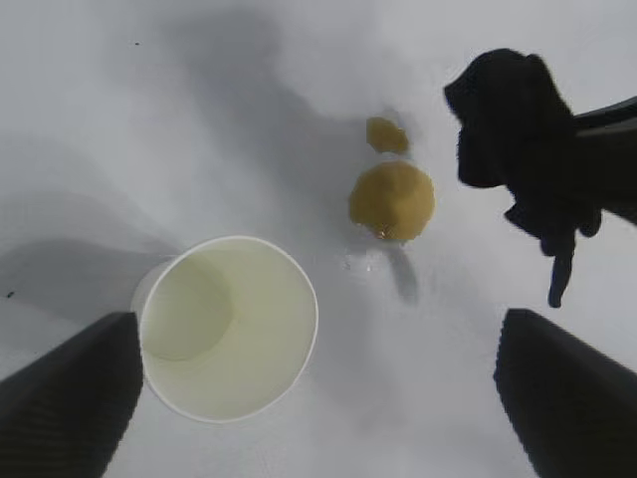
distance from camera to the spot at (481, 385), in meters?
0.365 m.
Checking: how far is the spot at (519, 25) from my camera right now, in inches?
15.7 in.
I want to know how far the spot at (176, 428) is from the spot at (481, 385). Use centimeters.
21.5 cm.
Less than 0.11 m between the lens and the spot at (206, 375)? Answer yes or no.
No.
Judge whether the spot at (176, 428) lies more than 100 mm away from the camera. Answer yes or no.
Yes.
